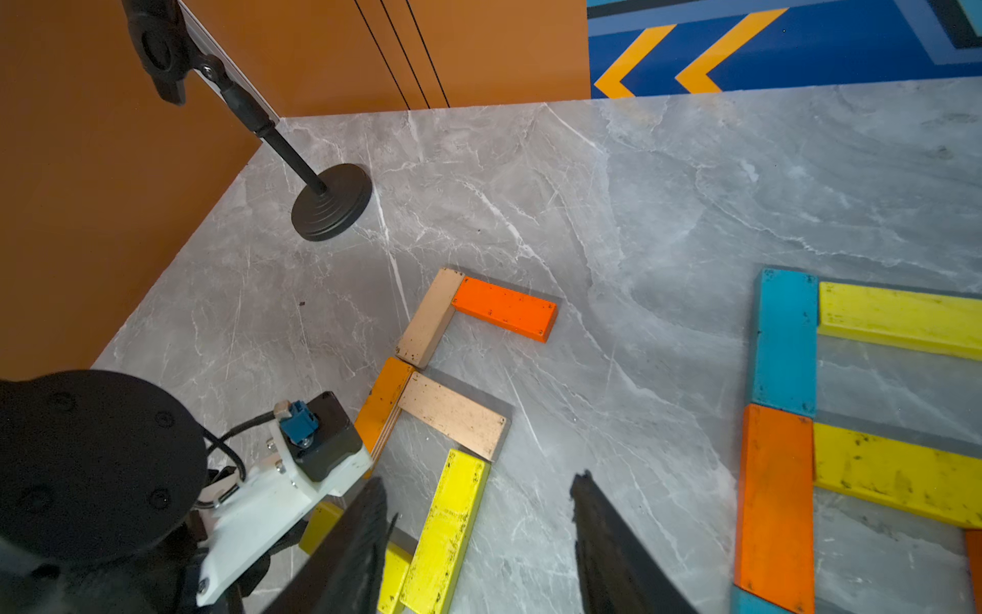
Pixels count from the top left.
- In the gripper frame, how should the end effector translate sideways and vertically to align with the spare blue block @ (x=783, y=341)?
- The gripper should go 18.6 cm to the right and 2.9 cm down.
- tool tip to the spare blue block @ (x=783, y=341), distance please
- That's about 22.3 cm.
